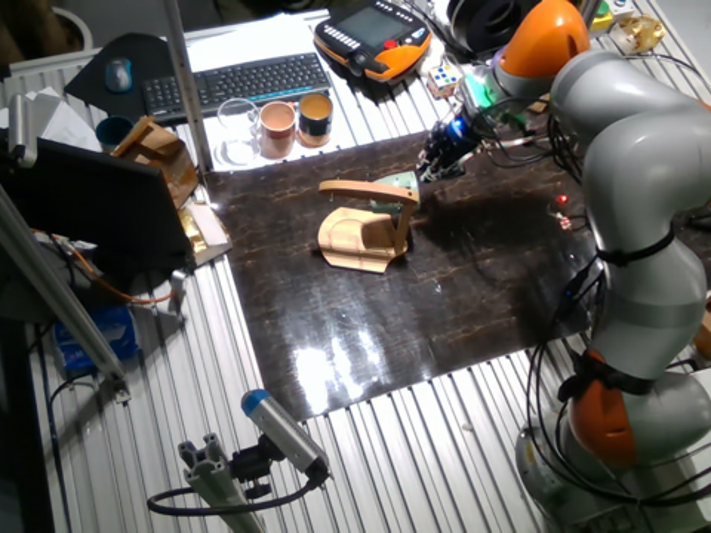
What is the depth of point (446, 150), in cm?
134.7
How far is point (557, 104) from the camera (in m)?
1.037
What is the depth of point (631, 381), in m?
0.932
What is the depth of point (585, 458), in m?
0.981
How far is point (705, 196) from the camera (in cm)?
85.7
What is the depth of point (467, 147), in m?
1.320
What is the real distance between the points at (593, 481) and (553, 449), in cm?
8.4
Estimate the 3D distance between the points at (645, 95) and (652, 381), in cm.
40.0
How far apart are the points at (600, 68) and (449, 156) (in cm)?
41.8
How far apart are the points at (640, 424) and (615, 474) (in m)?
0.095
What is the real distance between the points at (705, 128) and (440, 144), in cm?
60.8
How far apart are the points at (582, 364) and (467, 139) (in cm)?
52.0
